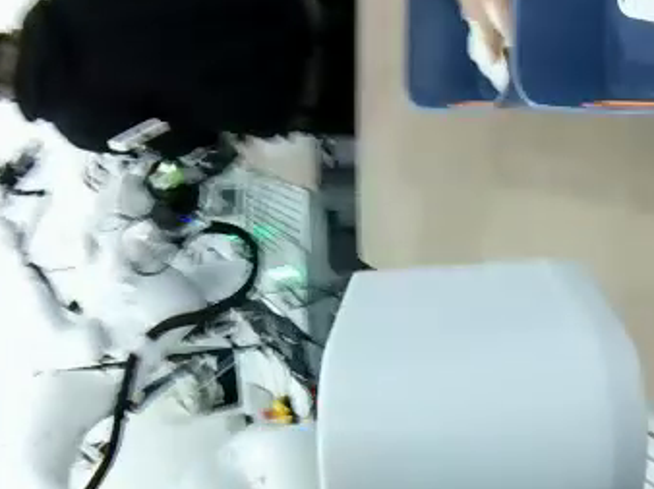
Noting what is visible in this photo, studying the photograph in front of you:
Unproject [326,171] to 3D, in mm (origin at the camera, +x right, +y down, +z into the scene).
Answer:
(-6, -219, 2088)

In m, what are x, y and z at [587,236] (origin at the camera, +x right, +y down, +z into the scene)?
(0.225, -0.009, 0.581)

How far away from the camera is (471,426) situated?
8.2 cm

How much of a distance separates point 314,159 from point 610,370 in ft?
6.709

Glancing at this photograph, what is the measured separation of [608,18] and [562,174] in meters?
0.157

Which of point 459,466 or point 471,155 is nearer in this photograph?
point 459,466

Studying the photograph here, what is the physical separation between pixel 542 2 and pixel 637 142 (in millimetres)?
133

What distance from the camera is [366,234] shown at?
1.092 metres

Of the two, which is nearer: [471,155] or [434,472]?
[434,472]

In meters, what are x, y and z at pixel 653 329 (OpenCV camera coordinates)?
(0.255, 0.064, 0.506)

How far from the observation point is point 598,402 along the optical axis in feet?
0.263

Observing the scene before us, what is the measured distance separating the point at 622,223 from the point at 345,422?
0.513 metres

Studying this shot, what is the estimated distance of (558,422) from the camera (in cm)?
8.0

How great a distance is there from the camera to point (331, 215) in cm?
211.1

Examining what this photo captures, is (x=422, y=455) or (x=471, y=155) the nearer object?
(x=422, y=455)

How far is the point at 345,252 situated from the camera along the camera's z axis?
2.112m

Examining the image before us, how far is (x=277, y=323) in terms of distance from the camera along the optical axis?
2.265 meters

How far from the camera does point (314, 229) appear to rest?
2053mm

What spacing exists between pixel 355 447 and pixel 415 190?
84.4 centimetres

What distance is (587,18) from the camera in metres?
0.513

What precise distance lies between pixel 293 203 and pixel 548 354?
211.6 cm
